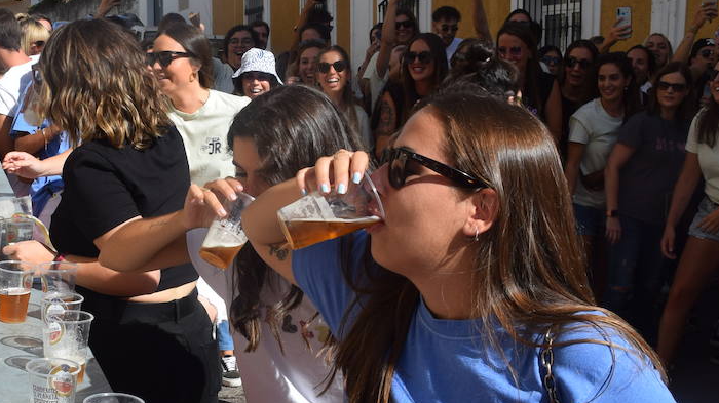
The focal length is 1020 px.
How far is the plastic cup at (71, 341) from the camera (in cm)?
271.1
